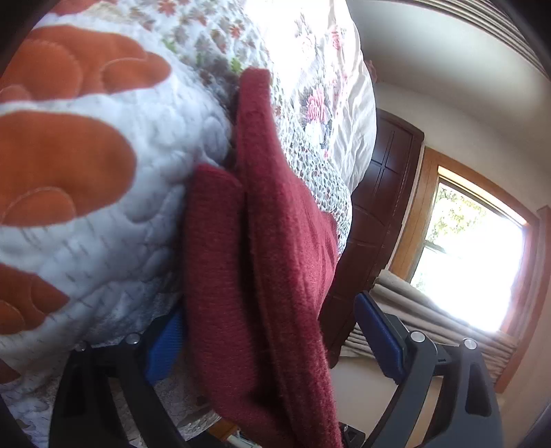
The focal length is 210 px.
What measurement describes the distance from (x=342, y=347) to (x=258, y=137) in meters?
1.381

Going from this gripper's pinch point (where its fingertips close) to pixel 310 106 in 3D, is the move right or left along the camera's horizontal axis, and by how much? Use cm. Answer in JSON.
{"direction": "right", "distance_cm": 10.1}

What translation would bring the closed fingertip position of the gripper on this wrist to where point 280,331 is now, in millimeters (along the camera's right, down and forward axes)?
(2, 2, -55)

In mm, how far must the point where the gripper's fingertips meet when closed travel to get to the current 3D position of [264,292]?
54

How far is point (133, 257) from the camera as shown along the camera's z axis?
6.6 cm

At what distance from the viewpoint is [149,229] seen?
0.070 meters

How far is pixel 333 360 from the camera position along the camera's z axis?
1181 millimetres

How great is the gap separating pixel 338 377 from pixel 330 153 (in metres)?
1.405

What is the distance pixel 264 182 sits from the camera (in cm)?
8.4

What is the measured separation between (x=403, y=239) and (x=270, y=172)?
4.704 feet

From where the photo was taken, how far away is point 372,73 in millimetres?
1231

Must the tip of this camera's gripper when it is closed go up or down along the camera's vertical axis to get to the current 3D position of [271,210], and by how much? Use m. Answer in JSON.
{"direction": "up", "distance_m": 0.044}

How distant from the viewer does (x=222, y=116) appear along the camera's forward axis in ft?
0.318

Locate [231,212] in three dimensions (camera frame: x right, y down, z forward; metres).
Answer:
(-0.018, -0.009, 0.086)

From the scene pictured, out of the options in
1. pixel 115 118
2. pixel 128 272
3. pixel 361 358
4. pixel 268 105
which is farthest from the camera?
pixel 361 358

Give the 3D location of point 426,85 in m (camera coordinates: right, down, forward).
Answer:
(1.315, -1.305, 1.140)

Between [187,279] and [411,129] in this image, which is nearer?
[187,279]

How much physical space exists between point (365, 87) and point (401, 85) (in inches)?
43.87

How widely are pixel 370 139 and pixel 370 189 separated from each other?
36.9 cm

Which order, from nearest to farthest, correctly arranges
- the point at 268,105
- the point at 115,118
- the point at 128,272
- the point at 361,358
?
the point at 115,118 < the point at 128,272 < the point at 268,105 < the point at 361,358

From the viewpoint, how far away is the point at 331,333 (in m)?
1.205

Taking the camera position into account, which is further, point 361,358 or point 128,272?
point 361,358

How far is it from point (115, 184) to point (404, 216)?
1.474 m

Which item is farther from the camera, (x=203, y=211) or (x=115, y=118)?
(x=203, y=211)

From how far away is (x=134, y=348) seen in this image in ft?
0.203

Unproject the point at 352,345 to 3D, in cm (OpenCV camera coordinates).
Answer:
(47.7, 68.9, 113.7)

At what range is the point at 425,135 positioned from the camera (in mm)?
1241
